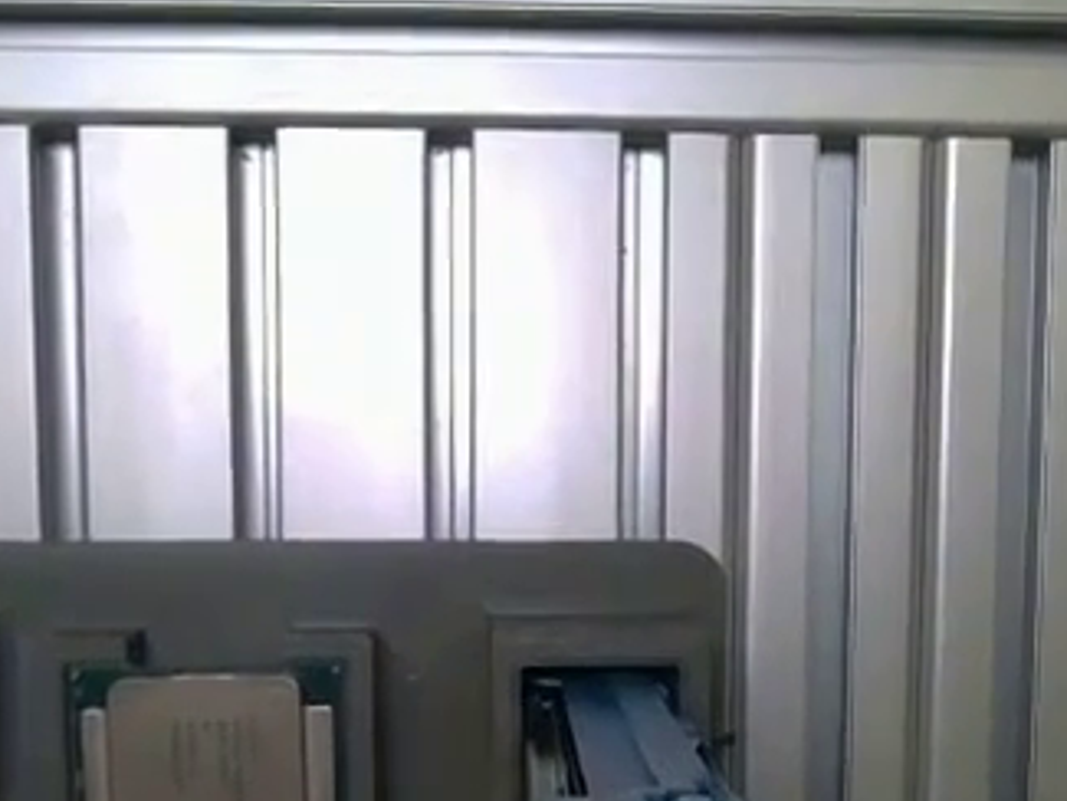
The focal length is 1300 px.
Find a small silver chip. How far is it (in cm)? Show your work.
Pixel: (201, 756)
Edges: (111, 787), (304, 777)
Size in pixels = √((304 - 111)² + (787 - 777)²) = 193 px
True size ≈ 3.7 cm
Distance from the camera = focal length × true size / size in pixels = 1300 × 3.7 / 193 = 24.9 cm
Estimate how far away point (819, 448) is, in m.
0.268
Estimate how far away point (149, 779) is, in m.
0.245
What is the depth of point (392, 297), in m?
0.261
